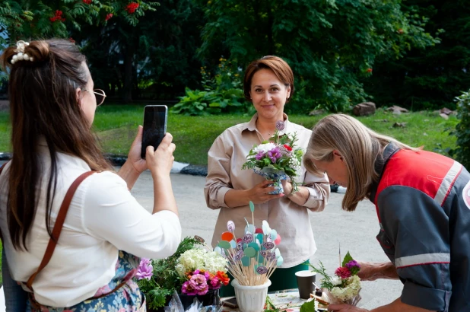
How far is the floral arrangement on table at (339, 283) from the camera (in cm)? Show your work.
Edge pixels: (340, 260), (356, 304)
Actual size ≈ 19.1 cm
Apparent size = √((356 − 340)² + (304 − 260)²) = 47 px
Focal length ≈ 520 px
Distance from the camera = focal length × actual size ÷ apparent size = 520 × 19.1 ÷ 47 = 211.3 cm
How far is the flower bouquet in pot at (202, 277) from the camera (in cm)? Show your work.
Edge pixels: (203, 246), (203, 305)
Actual size ≈ 23.8 cm
Apparent size = 305 − 246 = 59 px
Distance from the camera = focal length × actual size ÷ apparent size = 520 × 23.8 ÷ 59 = 209.8 cm
